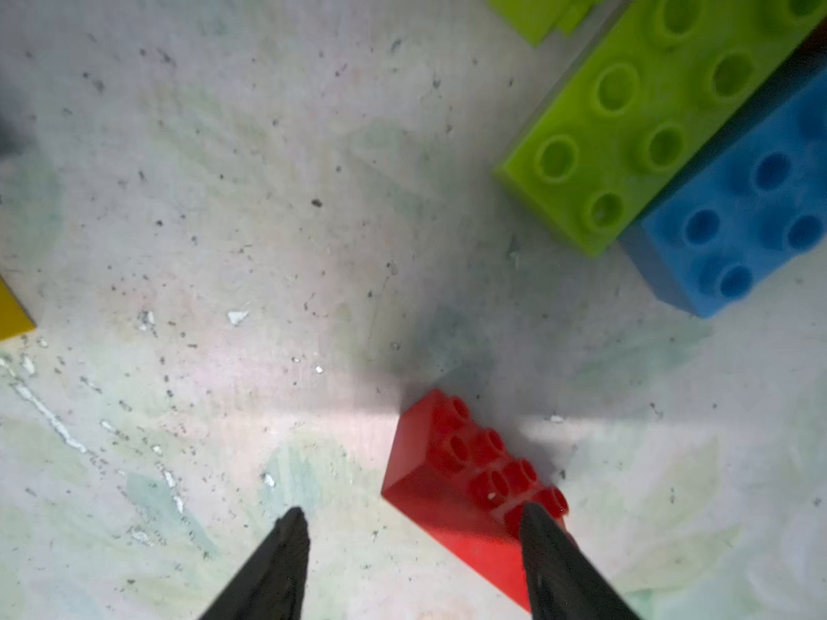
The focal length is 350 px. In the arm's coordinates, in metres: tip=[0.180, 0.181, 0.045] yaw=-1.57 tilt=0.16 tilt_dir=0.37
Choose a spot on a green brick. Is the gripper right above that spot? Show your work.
Green brick: pixel (685, 57)
Where the gripper would land: (408, 515)
Offset right in the image ≈ 0.056 m
Offset up in the image ≈ 0.104 m
Image right, in the arm's axes = (cos(yaw), sin(yaw)) = (cos(-1.57), sin(-1.57)) = (0.001, -1.000)
Image up, in the arm's axes = (-sin(yaw), cos(yaw)) = (1.000, 0.001)
Move = offset right × image right + offset up × image up = 0.056 × (0.001, -1.000) + 0.104 × (1.000, 0.001) = (0.104, -0.056) m
Target = tip + move = (0.180, 0.181) + (0.104, -0.056) = (0.284, 0.125) m
Length of the move = √(0.104² + (-0.056)²) = 0.118 m
Lined up (within 0.02 m)? 0.118 ≥ 0.02, so no
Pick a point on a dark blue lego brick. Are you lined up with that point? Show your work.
Dark blue lego brick: pixel (799, 162)
Where the gripper would land: (408, 515)
Offset right in the image ≈ 0.084 m
Offset up in the image ≈ 0.085 m
Image right, in the arm's axes = (cos(yaw), sin(yaw)) = (cos(-1.57), sin(-1.57)) = (0.001, -1.000)
Image up, in the arm's axes = (-sin(yaw), cos(yaw)) = (1.000, 0.001)
Move = offset right × image right + offset up × image up = 0.084 × (0.001, -1.000) + 0.085 × (1.000, 0.001) = (0.085, -0.084) m
Target = tip + move = (0.180, 0.181) + (0.085, -0.084) = (0.265, 0.097) m
Length of the move = √(0.085² + (-0.084)²) = 0.120 m
Lined up (within 0.02 m)? 0.120 ≥ 0.02, so no
